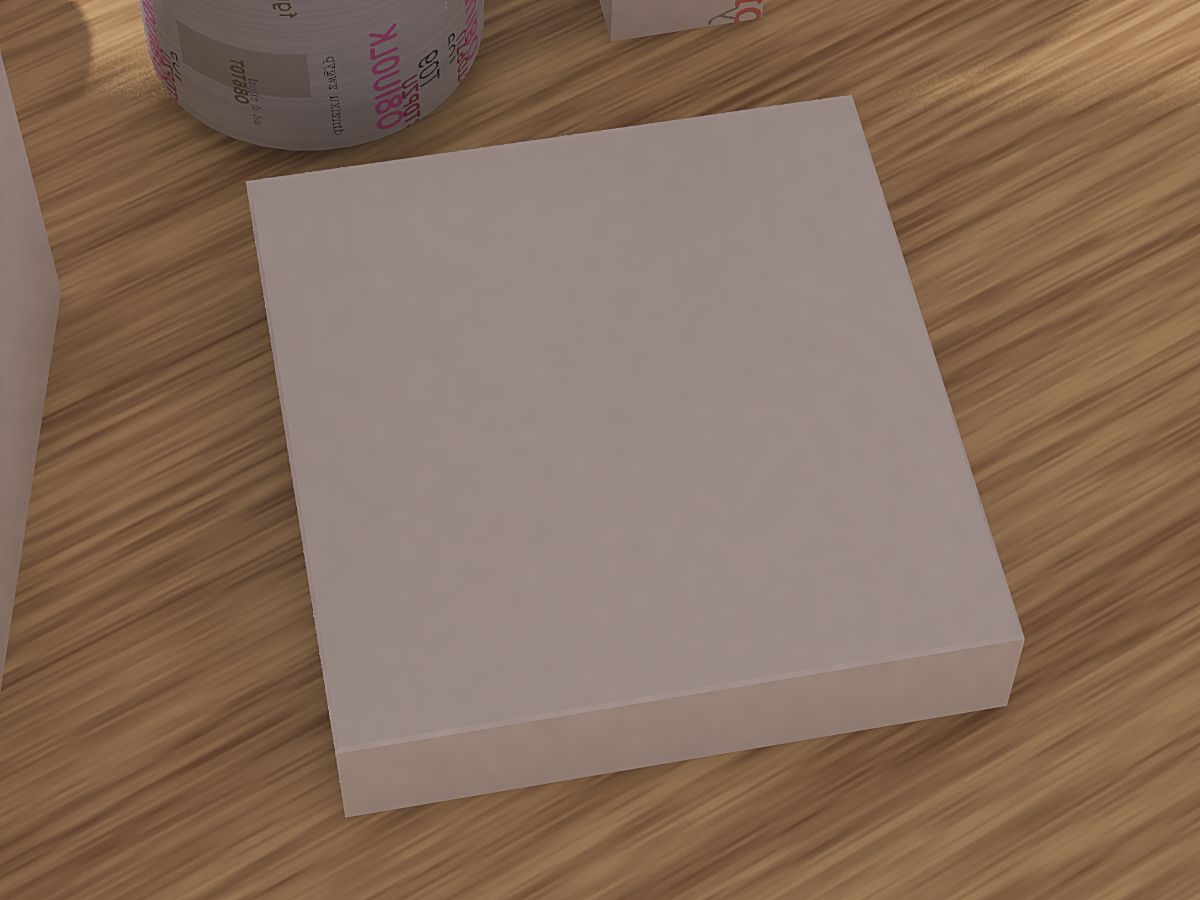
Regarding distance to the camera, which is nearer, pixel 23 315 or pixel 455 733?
pixel 455 733

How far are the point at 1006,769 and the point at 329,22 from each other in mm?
209

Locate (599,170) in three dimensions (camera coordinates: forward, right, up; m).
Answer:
(0.590, 0.000, 0.059)

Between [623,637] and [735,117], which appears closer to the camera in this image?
[623,637]

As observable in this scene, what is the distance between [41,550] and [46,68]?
13.1cm

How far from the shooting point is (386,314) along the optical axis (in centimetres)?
56.8

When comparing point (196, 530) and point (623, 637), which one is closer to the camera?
point (623, 637)

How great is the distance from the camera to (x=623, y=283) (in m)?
0.57

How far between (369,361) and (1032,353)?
5.68 inches

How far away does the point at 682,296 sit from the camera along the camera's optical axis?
571mm

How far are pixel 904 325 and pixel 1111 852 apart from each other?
0.373 feet

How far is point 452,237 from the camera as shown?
1.901ft

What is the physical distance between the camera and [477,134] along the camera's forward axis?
0.63 m

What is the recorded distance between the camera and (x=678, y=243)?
0.58 meters

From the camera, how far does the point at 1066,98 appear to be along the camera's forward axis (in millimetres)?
639

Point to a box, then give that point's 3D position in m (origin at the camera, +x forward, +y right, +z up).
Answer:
[620,455], at (0.550, 0.004, -0.001)

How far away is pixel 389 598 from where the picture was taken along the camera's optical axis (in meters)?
0.53

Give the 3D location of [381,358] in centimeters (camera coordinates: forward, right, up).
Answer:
(56.2, -4.4, 1.8)
